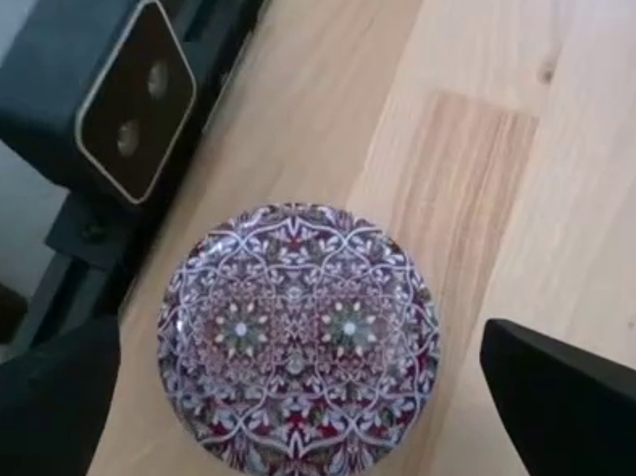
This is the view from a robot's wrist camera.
The lateral move that lines the hand up with the red-and-white patterned round tin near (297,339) is 0.002 meters to the left.
